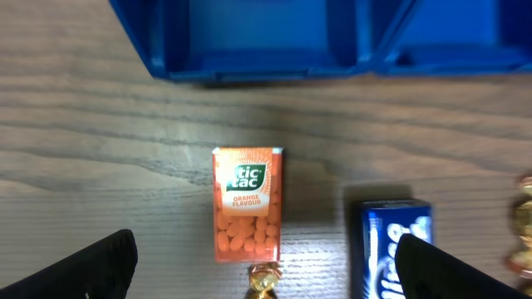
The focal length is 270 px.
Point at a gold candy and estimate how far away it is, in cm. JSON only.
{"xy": [264, 281], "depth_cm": 15.6}
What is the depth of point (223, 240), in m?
0.149
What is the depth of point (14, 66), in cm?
16.1
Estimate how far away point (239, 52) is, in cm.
16.0
